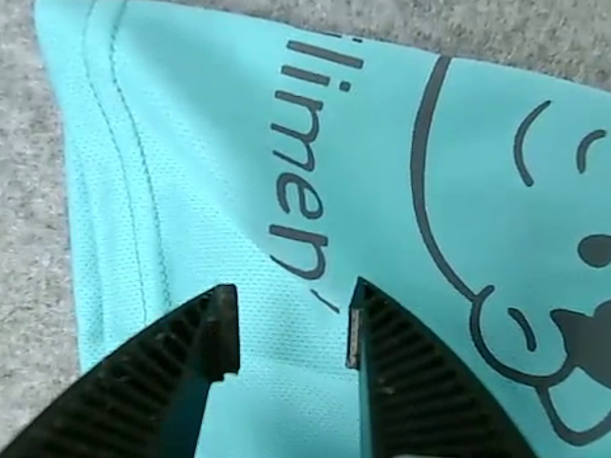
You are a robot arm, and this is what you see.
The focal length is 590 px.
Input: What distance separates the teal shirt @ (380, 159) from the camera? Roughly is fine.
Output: 15 centimetres
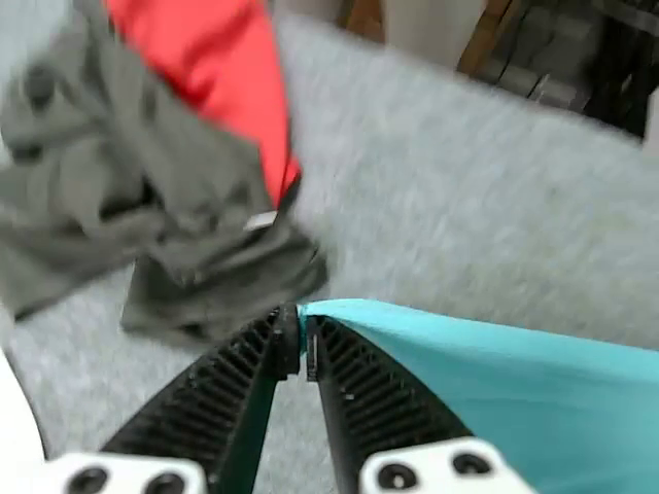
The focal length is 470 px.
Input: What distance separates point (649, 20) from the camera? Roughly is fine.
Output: 108 centimetres
